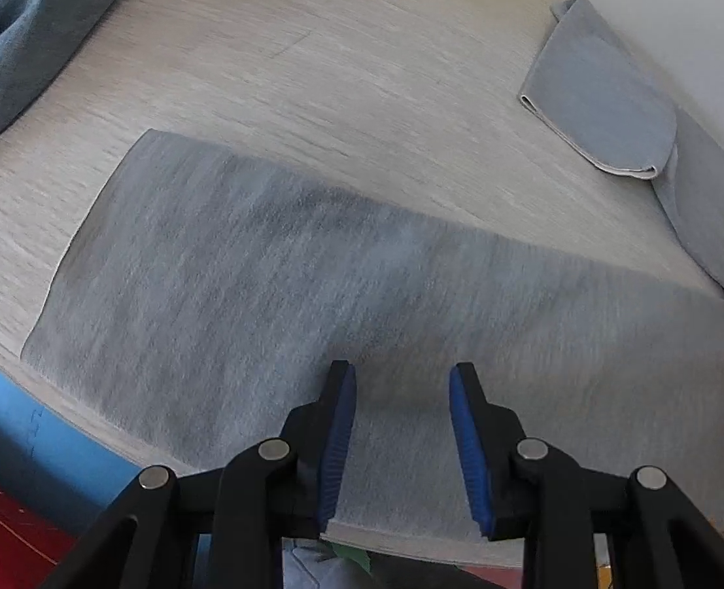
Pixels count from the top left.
The surface at (570, 491) appears at a camera distance of 62 millimetres.
From the viewpoint of this photo, the surface at (475, 47) is 214 millimetres away.
Seen from the camera, the surface at (488, 157) lies at a depth of 191 millimetres.
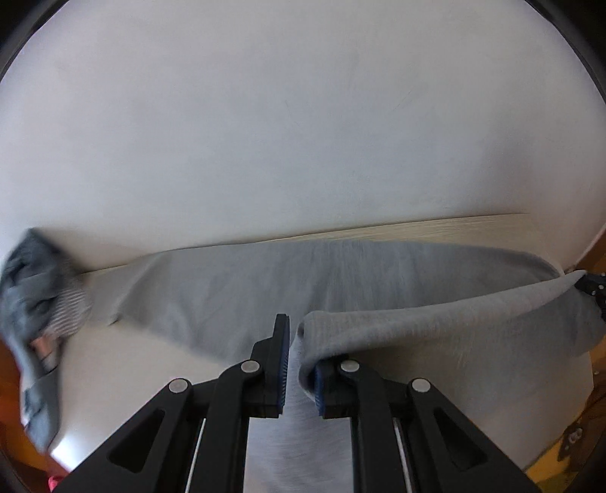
The surface at (228, 195) appears at a camera distance of 281 millimetres.
From the viewpoint of this photo, the surface at (267, 223) is 316 millimetres away.
Seen from the camera, the surface at (425, 408) lies at a depth of 54 millimetres.
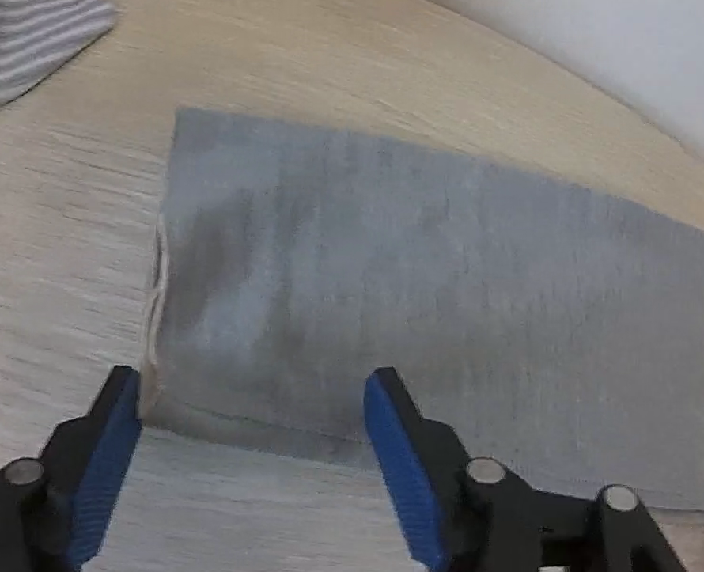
The surface at (528, 523) appears at a camera distance of 71 millimetres.
From the viewpoint of this photo, the surface at (350, 454) is 162 millimetres away.
Seen from the camera, the surface at (441, 284) lies at a depth of 192 millimetres.
